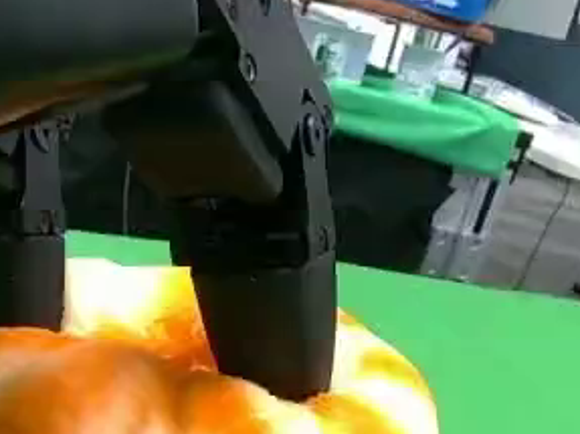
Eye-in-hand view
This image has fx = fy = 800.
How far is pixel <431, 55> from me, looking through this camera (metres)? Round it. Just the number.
0.95
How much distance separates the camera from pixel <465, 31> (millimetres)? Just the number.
1010
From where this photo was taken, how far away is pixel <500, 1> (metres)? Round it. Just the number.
1.34
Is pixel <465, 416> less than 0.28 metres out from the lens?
nope
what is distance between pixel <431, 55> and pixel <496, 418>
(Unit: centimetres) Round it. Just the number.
64
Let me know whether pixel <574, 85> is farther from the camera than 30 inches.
yep
